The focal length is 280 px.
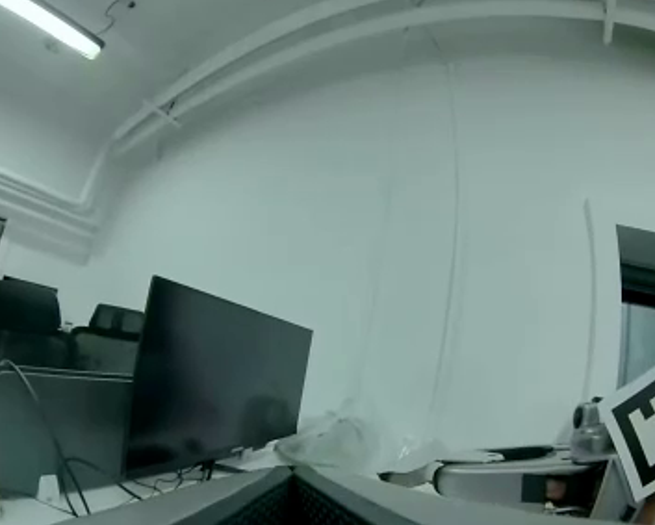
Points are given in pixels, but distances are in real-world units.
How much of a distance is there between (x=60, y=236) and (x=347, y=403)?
3427mm

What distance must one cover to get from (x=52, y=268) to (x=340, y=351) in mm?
3216

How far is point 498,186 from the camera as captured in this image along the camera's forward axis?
42.77 inches

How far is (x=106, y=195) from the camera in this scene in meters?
2.651

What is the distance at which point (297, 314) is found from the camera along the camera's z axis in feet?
4.089

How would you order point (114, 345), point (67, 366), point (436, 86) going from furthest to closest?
point (436, 86), point (114, 345), point (67, 366)

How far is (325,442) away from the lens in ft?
2.402

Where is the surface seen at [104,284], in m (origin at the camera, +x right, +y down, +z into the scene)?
(-2.204, 0.126, 2.286)

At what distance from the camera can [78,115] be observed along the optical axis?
2297mm

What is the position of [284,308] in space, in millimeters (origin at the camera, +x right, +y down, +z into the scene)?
(-199, 215, 1288)

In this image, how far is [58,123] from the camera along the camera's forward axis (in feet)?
6.932

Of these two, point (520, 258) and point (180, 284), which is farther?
point (520, 258)

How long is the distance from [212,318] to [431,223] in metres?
0.938

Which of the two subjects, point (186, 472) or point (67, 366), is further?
point (67, 366)

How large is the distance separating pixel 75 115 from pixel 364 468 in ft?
12.957

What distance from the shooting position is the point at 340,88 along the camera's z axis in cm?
173.4

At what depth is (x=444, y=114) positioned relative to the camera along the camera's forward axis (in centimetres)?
133.1

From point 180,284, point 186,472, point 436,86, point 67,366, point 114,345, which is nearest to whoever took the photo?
point 180,284

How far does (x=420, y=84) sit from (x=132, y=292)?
2.471m

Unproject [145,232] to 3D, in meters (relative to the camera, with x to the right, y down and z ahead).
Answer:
(-1.573, -0.324, 2.188)

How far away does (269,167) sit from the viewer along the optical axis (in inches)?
67.75

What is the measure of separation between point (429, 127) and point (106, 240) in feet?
10.469

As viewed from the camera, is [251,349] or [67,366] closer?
[251,349]
